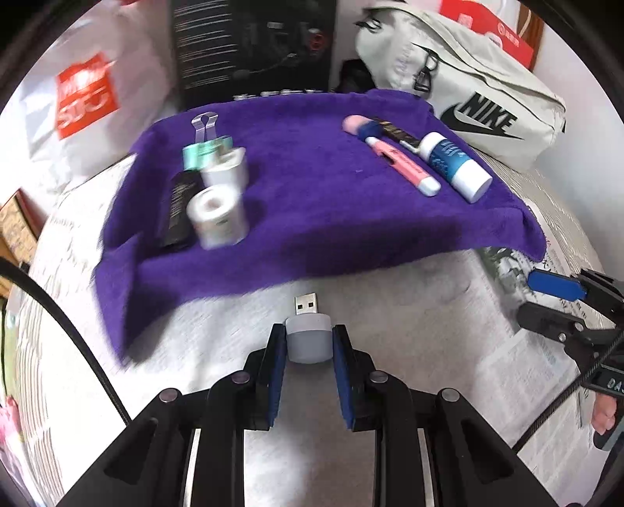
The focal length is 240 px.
**Question:** Which of the spot at (272, 267) and the spot at (366, 383) is at the front, depth-wise?
**Answer:** spot at (366, 383)

**Question:** From the spot at (226, 164), how far is the small USB light at (307, 339) (centimeters)?
**Answer:** 12.9

**Question:** So is the small USB light at (307, 339) further from the camera than 7 centimeters, would you say?
**Answer:** yes

**Question:** Which has more distance from the camera: the spot at (211, 293) or the spot at (462, 187)?
**Answer:** spot at (462, 187)

**Question:** Depth estimate for the spot at (271, 114), please. Use centimeters.
**Answer:** 22.1

**Question:** Checking: how far is the spot at (289, 272) from my camera right now (centimeters)?
**Answer:** 12.8

